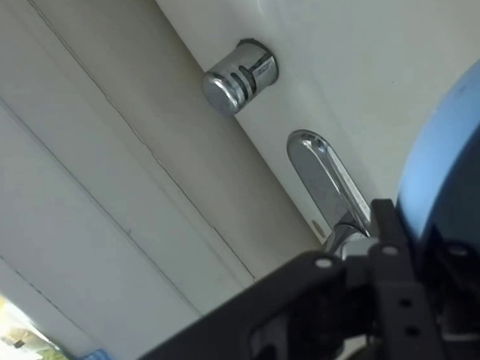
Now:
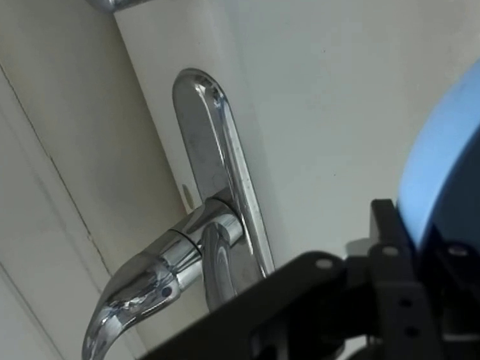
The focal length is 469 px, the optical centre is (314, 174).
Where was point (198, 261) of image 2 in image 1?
hidden
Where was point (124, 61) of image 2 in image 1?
[244, 140]
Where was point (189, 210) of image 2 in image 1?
[323, 240]
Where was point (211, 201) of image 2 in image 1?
[338, 226]
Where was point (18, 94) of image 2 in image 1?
[182, 187]
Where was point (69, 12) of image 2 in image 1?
[199, 118]
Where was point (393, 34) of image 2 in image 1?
[446, 47]
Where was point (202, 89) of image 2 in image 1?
[308, 142]
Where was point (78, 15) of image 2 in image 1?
[206, 117]
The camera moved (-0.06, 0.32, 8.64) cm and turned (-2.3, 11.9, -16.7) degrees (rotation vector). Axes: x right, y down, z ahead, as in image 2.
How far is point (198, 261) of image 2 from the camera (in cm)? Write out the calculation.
Same point in image 1: hidden, so can't triangulate
Depth by eye ≈ 36.6 cm
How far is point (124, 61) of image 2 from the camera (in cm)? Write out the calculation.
Same point in image 1: (244, 140)
Lens distortion: small
Corrected for the turn = (244, 140) rotated by (2.3, -11.9, 16.7) degrees = (157, 84)
Disparity in x = 157 - 124 = 33 px
Pixels from centre = 157 - 314 = -157 px
Depth = (focal length * move right - pixels from centre * move ahead) / disparity = (469 * (-0.06) - (-157) * 8.64) / 33 = (-28.14 - (-1356.48)) / 33 = 1328.34 / 33 = 40.3 cm
